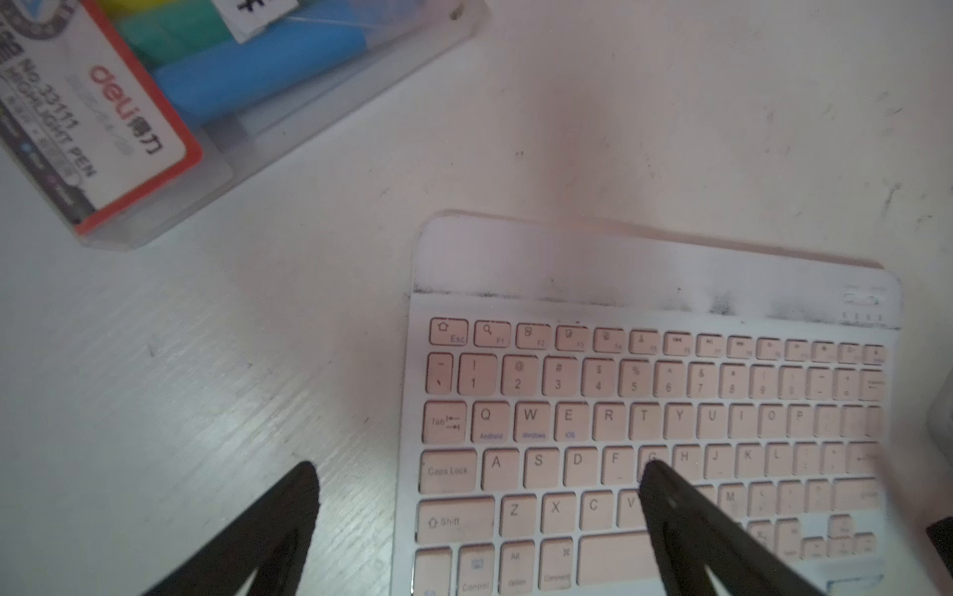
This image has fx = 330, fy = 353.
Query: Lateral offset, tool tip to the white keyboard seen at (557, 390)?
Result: right: 3.3 centimeters
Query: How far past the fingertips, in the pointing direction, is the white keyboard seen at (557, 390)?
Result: 4.4 centimeters
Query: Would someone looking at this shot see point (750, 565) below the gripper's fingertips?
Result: yes
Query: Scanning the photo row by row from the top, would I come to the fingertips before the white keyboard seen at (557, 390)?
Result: no
